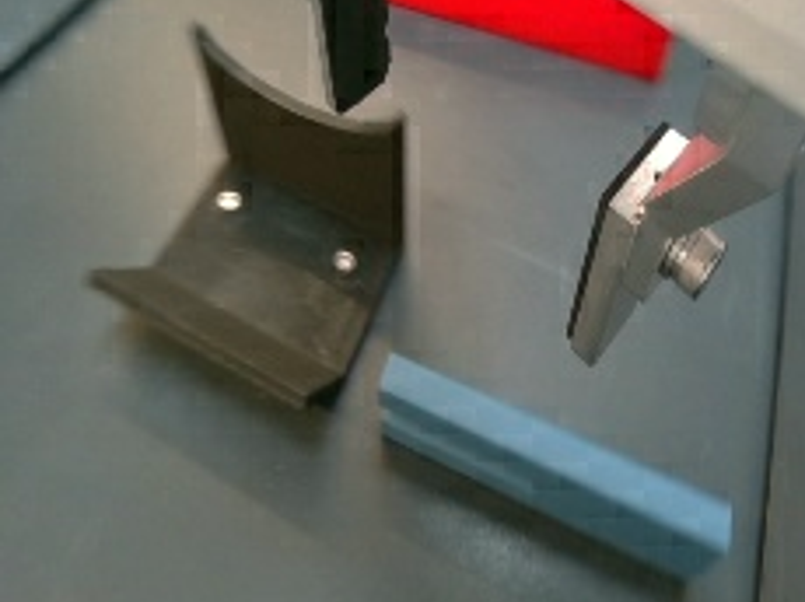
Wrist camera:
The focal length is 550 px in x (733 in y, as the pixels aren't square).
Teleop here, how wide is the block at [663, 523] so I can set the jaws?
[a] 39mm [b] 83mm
[a] 39mm
